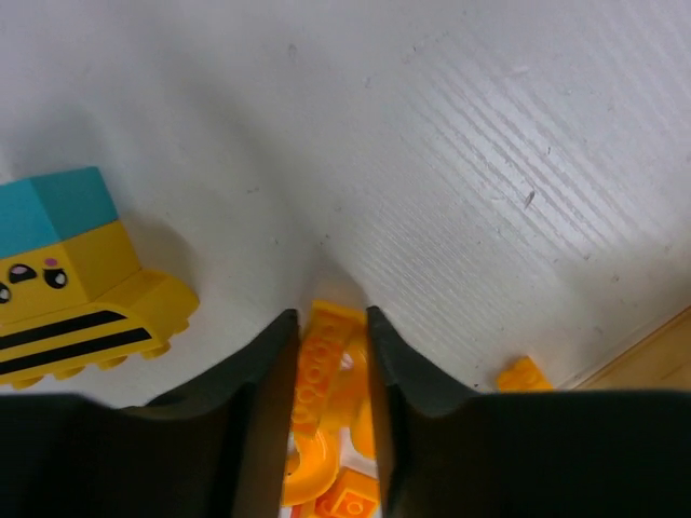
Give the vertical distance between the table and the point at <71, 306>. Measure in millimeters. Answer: 31 mm
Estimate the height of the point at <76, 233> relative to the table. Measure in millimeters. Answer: 23 mm
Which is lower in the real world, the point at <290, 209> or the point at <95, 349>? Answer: the point at <290, 209>
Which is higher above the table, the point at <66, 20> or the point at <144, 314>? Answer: the point at <144, 314>
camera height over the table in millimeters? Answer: 142 mm
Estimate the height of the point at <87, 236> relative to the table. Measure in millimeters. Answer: 19 mm
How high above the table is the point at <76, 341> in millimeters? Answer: 31 mm
